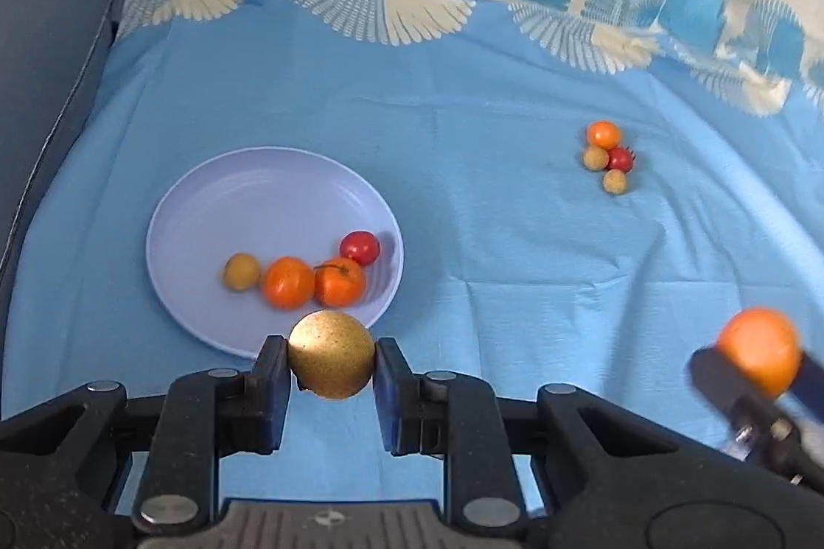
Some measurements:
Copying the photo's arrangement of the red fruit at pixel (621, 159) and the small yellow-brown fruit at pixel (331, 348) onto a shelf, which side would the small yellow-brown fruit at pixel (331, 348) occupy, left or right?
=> left
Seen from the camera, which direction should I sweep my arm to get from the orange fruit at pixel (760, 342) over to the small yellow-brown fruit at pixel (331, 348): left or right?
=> left
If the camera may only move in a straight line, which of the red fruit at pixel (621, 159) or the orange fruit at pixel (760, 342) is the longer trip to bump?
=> the red fruit
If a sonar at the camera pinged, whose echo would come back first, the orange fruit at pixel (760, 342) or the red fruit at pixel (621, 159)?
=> the orange fruit
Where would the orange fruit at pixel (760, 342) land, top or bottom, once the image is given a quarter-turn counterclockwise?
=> top
